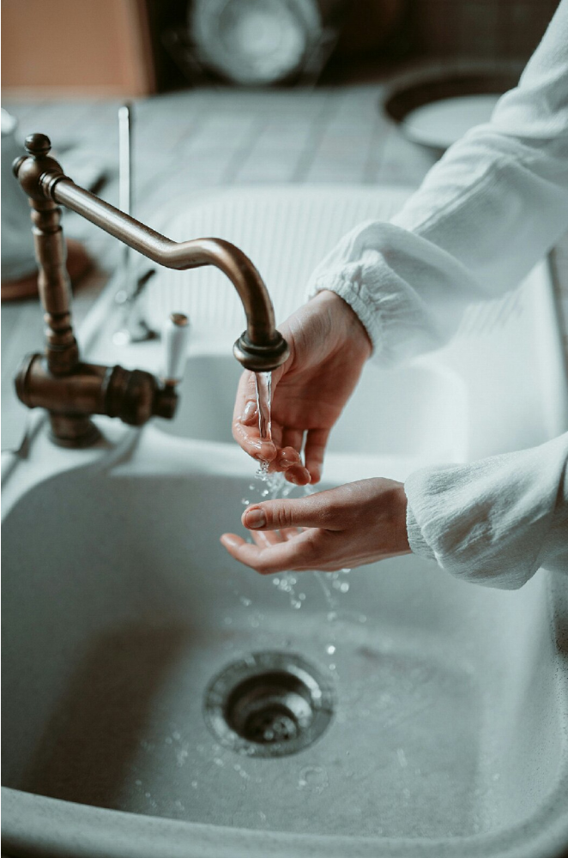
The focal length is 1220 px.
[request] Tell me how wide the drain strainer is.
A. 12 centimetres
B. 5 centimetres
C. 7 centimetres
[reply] A. 12 centimetres
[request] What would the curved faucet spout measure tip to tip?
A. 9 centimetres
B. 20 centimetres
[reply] B. 20 centimetres
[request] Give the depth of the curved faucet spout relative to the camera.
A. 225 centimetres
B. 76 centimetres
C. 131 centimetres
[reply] B. 76 centimetres
